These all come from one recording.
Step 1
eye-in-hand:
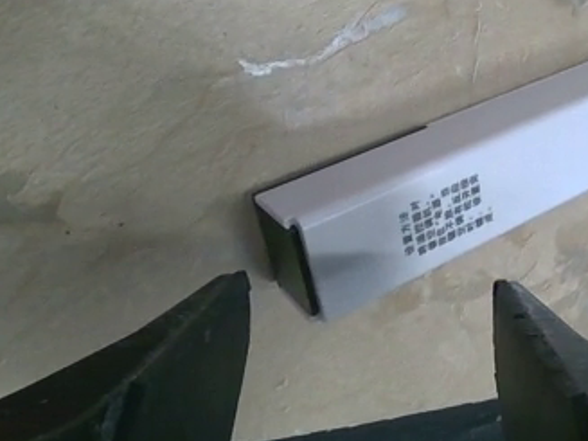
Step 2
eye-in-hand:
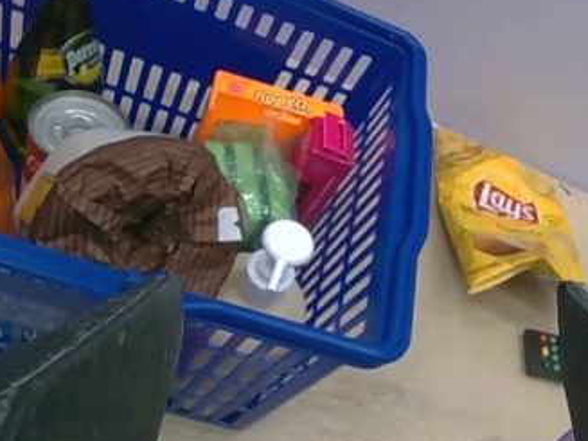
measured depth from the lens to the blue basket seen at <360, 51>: 21 in
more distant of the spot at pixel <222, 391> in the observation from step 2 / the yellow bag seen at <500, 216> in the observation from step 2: the yellow bag seen at <500, 216> in the observation from step 2
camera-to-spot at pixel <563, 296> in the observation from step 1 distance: 9 in
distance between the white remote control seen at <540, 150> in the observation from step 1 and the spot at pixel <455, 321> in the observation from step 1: 3 in
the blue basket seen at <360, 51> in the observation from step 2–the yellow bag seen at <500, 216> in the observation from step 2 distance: 11 in
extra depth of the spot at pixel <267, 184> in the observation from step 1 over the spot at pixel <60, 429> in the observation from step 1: 4 in
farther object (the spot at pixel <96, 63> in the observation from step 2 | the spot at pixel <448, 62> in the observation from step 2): the spot at pixel <448, 62> in the observation from step 2
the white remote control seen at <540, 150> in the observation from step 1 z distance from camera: 7 in
